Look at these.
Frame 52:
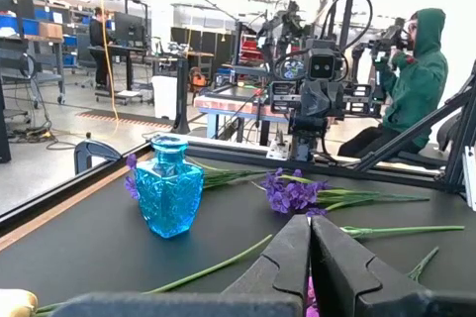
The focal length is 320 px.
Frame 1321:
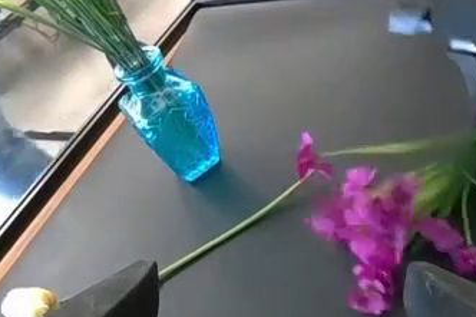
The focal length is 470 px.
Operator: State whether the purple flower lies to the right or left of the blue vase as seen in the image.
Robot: Right.
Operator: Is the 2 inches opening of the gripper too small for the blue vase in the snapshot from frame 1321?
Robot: Yes.
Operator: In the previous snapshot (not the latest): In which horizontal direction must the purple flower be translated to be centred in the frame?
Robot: Right.
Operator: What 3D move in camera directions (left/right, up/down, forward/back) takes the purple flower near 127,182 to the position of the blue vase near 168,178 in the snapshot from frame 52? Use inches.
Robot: 3.5 inches right; 0.3 inches up; 2.8 inches back.
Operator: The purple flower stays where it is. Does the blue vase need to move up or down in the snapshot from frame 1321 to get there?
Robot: Down.
